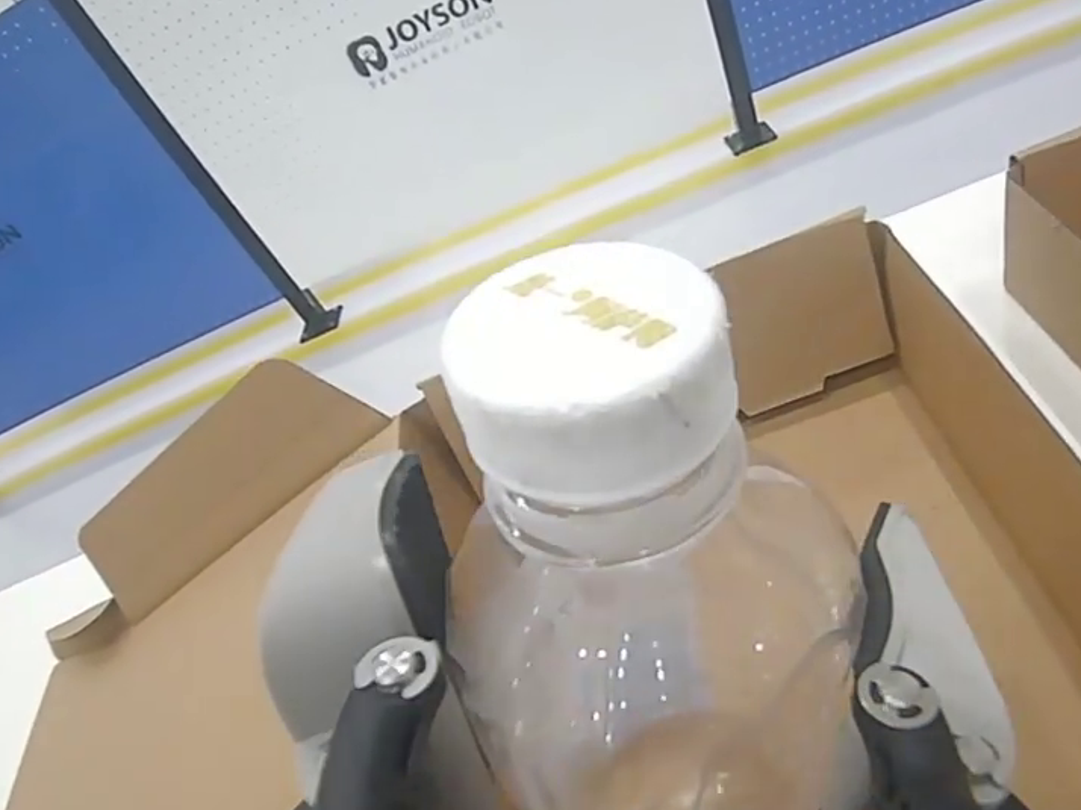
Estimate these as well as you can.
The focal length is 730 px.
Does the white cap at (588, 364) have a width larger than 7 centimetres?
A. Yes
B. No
B
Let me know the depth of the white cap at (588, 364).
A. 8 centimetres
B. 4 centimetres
A
